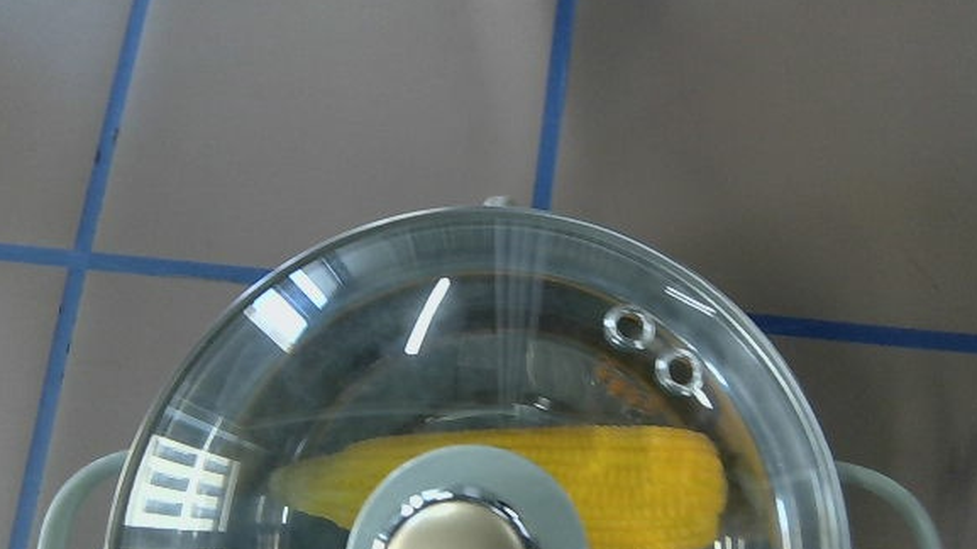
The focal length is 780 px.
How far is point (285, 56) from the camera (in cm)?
43.9
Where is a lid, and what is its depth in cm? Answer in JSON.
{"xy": [481, 475], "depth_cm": 21.9}
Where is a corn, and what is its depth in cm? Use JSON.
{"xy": [647, 487], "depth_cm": 29.3}
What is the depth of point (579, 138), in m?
0.42
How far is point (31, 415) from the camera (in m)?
0.41
